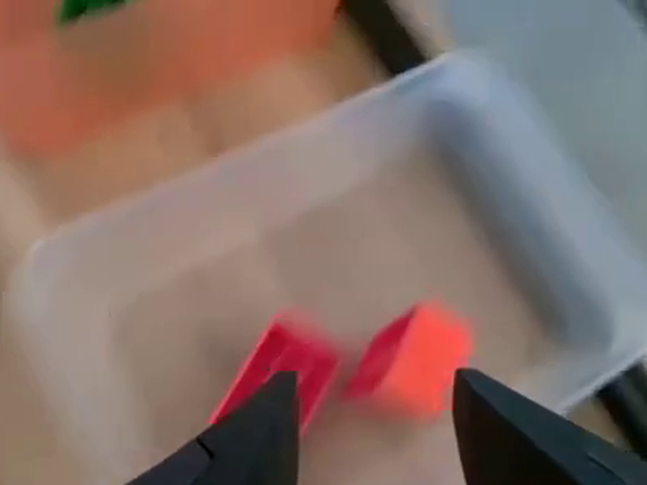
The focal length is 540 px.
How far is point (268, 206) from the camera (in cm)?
24.1
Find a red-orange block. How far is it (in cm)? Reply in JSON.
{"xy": [416, 353], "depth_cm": 16.8}
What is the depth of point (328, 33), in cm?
26.6
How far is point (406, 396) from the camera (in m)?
0.167
